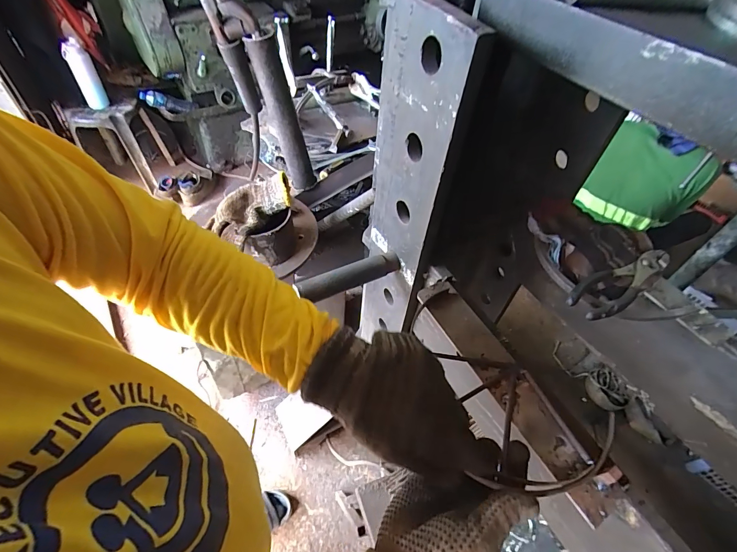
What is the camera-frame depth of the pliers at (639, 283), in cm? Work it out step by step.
Edges: (567, 304), (669, 258)
Real span parallel to the image plane ≈ 15.0 cm
Apparent span = √((669 − 567)² + (304 − 258)²) = 112 px
Focal length ≈ 370 px
Distance from the camera = focal length × real span / apparent span = 370 × 15.0 / 112 = 49.6 cm
